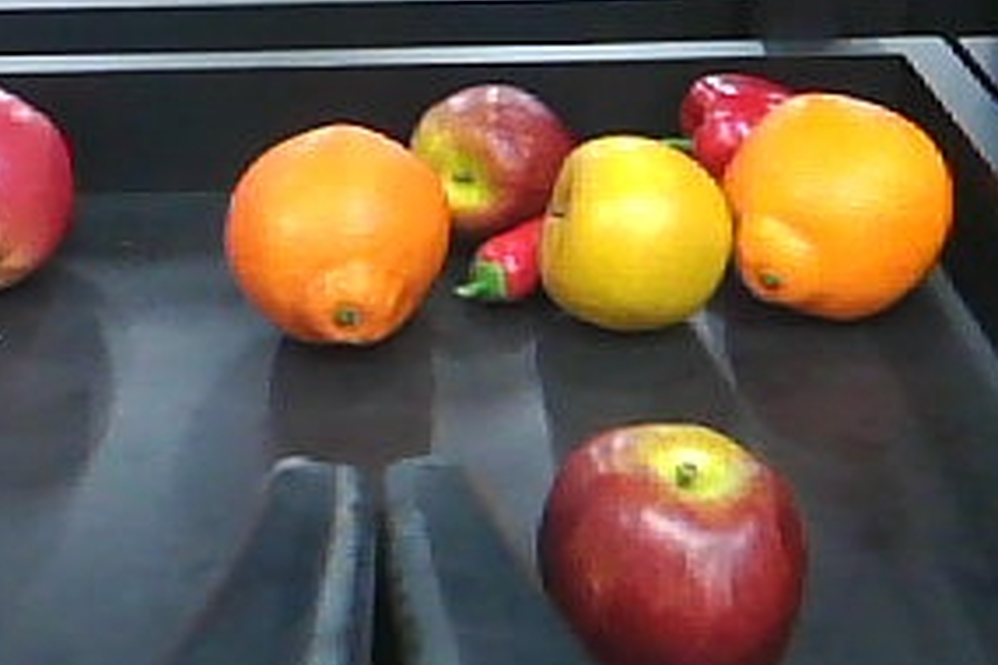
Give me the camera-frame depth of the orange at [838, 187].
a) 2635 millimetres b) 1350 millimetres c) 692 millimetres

c) 692 millimetres

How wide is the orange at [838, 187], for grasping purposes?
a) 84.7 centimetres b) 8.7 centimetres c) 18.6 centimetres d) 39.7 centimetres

b) 8.7 centimetres

